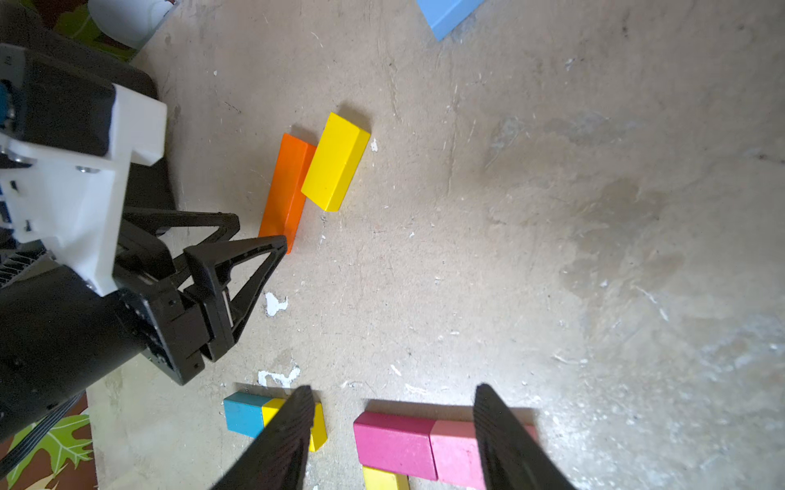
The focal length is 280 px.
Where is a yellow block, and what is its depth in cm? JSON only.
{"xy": [344, 140], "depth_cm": 19.3}
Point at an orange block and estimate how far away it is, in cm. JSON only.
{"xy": [295, 155], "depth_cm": 21.7}
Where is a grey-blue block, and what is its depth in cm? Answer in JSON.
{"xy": [243, 405], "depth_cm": 26.2}
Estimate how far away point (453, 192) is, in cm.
17.4
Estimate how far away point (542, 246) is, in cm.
15.2
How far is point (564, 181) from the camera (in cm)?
14.6
